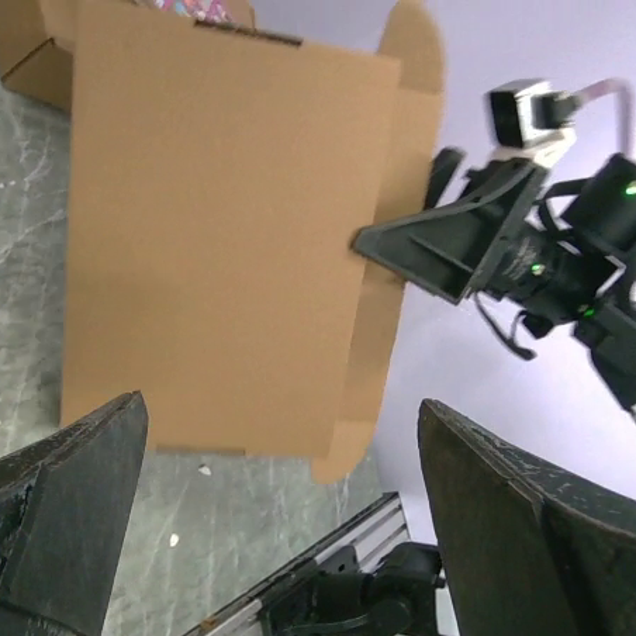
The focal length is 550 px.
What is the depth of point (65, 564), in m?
0.10
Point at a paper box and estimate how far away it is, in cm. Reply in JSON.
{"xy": [237, 154], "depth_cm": 31.5}
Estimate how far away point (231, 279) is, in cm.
33.9
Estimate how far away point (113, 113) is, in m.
0.29
